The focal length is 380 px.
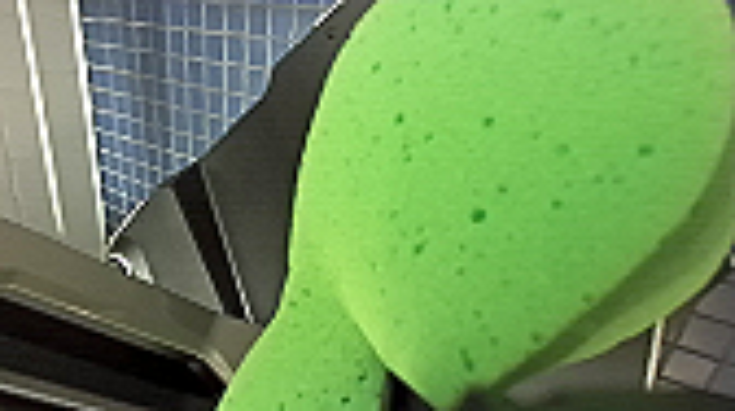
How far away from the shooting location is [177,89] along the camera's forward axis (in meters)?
0.80

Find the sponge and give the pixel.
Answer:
(514, 190)

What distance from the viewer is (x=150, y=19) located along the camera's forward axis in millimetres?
786

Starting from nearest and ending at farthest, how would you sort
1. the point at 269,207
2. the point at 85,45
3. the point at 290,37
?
the point at 269,207 < the point at 290,37 < the point at 85,45

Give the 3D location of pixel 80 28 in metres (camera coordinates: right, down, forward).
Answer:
(-0.659, -0.432, 0.905)

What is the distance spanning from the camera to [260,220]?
434mm

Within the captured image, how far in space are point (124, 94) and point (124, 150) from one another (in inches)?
5.62

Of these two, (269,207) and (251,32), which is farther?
(251,32)

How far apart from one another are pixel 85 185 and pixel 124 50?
40.2 centimetres

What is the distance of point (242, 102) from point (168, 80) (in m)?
0.21

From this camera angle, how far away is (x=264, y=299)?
1.456ft

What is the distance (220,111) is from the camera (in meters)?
0.76

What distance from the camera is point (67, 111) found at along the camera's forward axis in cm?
94.5

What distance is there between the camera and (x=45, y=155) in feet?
3.05

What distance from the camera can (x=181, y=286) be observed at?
482 millimetres

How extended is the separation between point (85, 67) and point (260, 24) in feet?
1.89

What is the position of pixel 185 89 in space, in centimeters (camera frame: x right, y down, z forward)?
(-35.5, -24.8, 79.0)

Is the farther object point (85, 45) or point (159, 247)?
point (85, 45)
